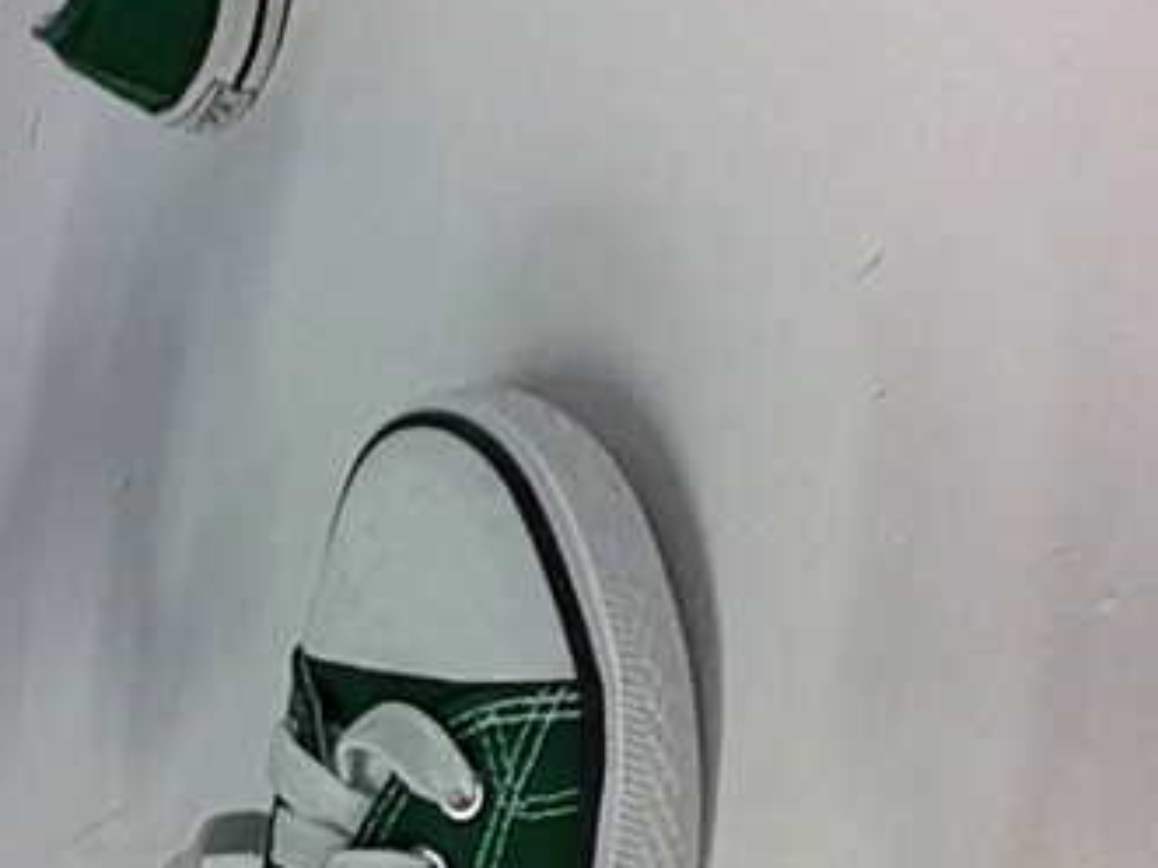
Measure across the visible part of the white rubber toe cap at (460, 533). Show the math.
Physical span ≈ 4.2 cm
Opposite edges: (437, 676), (475, 448)
Span in the image = sqrt((475 - 437)^2 + (676 - 448)^2) = 231 px
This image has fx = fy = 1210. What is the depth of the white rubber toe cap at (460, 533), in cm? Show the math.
Depth = focal length * physical span / span in the image = 1210 * 4.2 / 231 = 22.0 cm
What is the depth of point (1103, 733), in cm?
15.8
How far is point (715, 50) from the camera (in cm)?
24.1
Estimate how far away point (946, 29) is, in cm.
19.8
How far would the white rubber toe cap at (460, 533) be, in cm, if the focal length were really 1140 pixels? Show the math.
Depth = focal length * physical span / span in the image = 1140 * 4.2 / 231 = 20.7 cm
